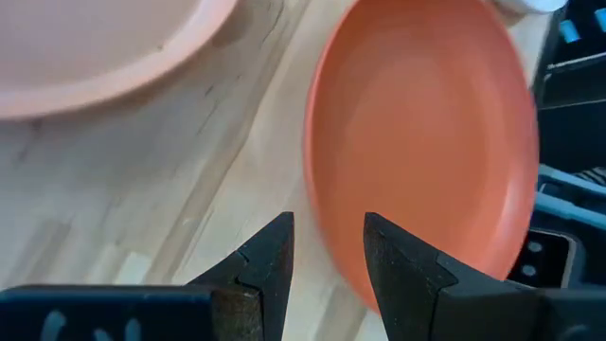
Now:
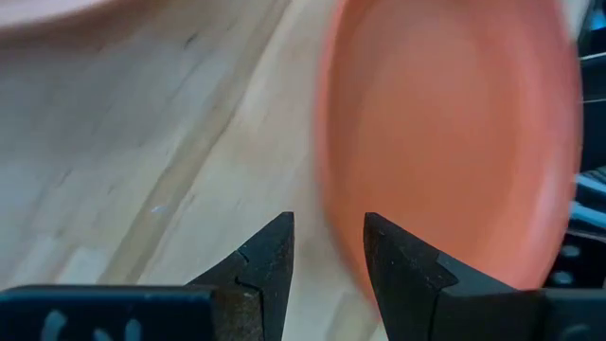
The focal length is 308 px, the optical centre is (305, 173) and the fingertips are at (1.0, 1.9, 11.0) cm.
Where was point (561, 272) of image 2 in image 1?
[526, 266]
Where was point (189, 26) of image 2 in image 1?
[208, 81]
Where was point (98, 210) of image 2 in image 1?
[144, 224]
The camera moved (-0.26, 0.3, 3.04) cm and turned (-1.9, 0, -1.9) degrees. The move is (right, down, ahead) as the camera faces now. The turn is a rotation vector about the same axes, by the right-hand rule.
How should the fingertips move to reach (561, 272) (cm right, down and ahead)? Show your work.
Match in image 1: (526, 266)
Lens distortion: small
Without the rotation = (526, 266) rotated by (1.9, 0, 1.9) degrees = (521, 262)
Disparity in x = 521 − 561 = -40 px
Pixels from centre = 521 − 305 = 216 px
Depth = (focal length × move right − pixels from centre × move ahead) ÷ disparity = (308 × (-0.26) − 216 × 3.04) ÷ (-40) = (-80.08 − 656.64) ÷ (-40) = -736.72 ÷ (-40) = 18.4 cm
Right of the camera ≈ 15.6 cm
Down from the camera ≈ 6.0 cm
Offset = (right, down, depth) − fingertips = (15.6, 6.0, 18.4) − (1.0, 1.9, 11.0) = (14.6, 4.1, 7.4) cm
Between the fingers? no
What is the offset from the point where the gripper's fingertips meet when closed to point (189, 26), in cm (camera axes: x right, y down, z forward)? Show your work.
Match in image 1: (208, 81)
Lens distortion: small
Without the rotation = (208, 81) rotated by (1.9, 0, 1.9) degrees = (210, 67)
Disparity in y = 67 − 26 = 41 px
Pixels from centre = 67 − 173 = -106 px
Depth = (focal length × move down − pixels from centre × move ahead) ÷ disparity = (308 × 0.3 − (-106) × 3.04) ÷ 41 = (92.4 − (-322.24)) ÷ 41 = 414.64 ÷ 41 = 10.1 cm
Right of the camera = (x − centre x) × depth ÷ focal length = (189 − 305) × 10.1 ÷ 308 = -3.8 cm
Down from the camera = (y − centre y) × depth ÷ focal length = (26 − 173) × 10.1 ÷ 308 = -4.8 cm
Offset = (right, down, depth) − fingertips = (-3.8, -4.8, 10.1) − (1.0, 1.9, 11.0) = (-4.8, -6.7, -0.9) cm
Between the fingers? no
